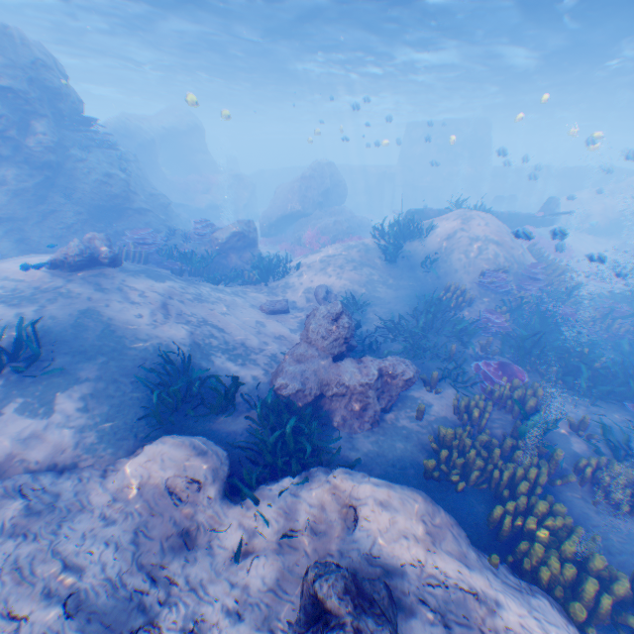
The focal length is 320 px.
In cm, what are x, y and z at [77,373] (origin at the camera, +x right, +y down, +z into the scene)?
(-496, 118, 657)

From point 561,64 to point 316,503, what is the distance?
3222 cm

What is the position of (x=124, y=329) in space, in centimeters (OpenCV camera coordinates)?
(-472, 30, 777)

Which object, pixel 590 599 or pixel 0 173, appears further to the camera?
pixel 0 173

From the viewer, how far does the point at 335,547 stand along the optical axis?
14.6 feet

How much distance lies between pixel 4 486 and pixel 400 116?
5426 cm

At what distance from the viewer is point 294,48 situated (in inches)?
851

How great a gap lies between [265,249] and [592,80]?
2981cm

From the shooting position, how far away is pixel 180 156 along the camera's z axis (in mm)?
31922

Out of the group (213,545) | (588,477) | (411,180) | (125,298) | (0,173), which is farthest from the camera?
(411,180)

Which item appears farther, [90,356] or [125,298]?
[125,298]

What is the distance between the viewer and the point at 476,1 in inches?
585

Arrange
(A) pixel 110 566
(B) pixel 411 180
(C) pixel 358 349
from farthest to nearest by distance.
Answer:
(B) pixel 411 180
(C) pixel 358 349
(A) pixel 110 566

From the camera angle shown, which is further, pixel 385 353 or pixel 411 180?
pixel 411 180

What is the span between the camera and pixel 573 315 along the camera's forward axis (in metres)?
11.6

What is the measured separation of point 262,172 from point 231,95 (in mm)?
8977

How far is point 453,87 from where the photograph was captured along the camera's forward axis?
2955cm

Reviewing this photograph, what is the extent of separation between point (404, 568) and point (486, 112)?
166 feet

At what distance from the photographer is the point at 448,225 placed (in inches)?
572

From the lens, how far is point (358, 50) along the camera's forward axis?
70.4 feet

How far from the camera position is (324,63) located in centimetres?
2458

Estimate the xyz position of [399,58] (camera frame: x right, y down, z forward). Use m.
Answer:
(5.94, -18.53, 22.77)

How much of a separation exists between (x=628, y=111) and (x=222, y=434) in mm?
53964
